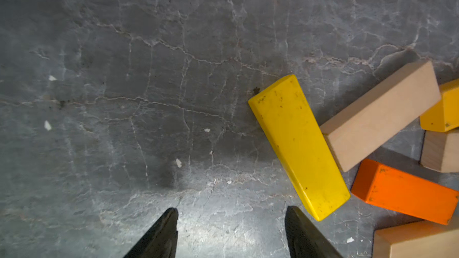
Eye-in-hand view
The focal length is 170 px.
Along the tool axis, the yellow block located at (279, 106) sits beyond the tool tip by 0.03 m.
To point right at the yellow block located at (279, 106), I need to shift 0.03 m right and 0.05 m up.
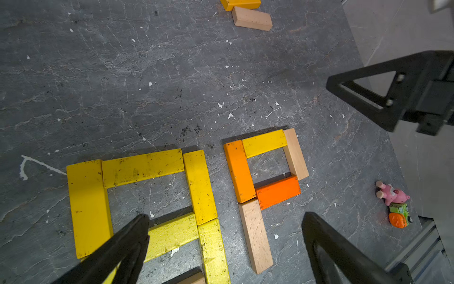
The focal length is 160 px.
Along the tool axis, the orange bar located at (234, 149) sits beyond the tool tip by 0.15 m.
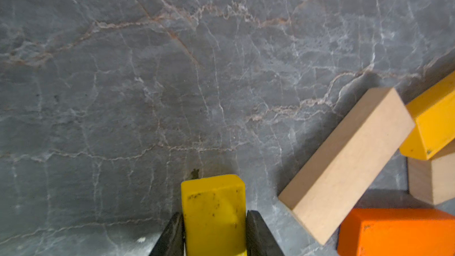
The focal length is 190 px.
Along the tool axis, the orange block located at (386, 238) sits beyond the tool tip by 0.01 m.
